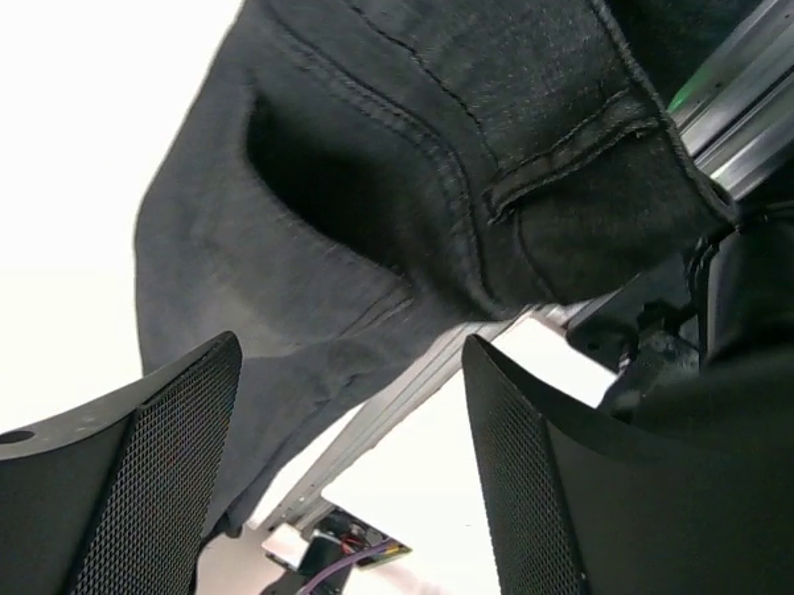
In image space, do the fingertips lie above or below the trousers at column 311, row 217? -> Below
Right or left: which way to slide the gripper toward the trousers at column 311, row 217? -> Left
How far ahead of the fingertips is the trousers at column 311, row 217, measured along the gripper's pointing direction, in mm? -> 102 millimetres
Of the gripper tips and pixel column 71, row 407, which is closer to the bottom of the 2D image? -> Pixel column 71, row 407
